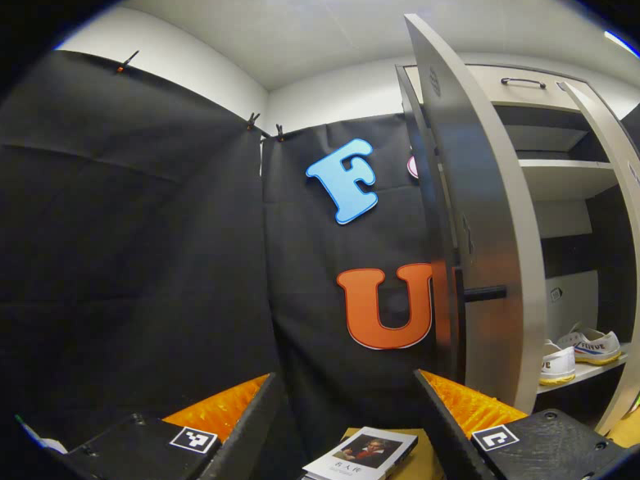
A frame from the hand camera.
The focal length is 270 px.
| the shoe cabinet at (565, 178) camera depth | 334 millimetres |
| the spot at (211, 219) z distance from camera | 773 millimetres |
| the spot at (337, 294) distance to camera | 909 millimetres |
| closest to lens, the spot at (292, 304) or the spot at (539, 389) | the spot at (539, 389) |
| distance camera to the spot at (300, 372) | 888 millimetres |
